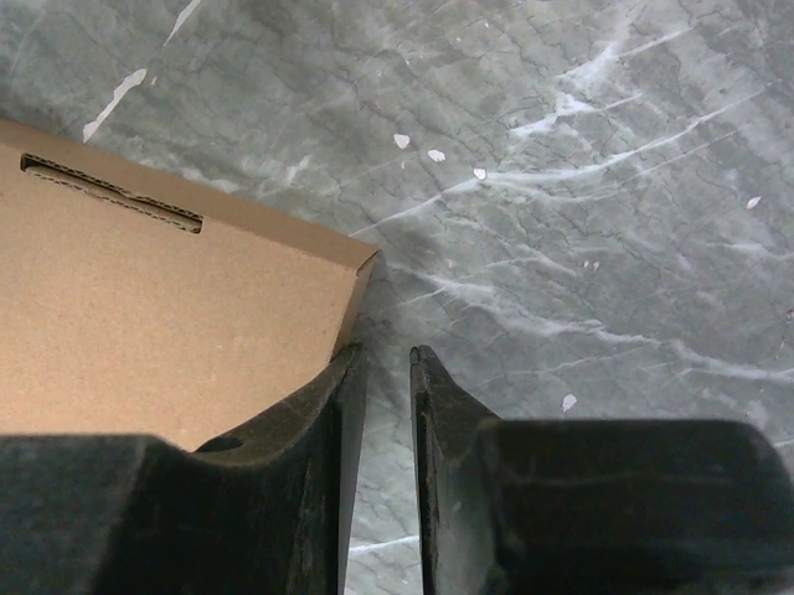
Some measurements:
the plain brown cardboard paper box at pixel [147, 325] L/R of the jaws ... Left.
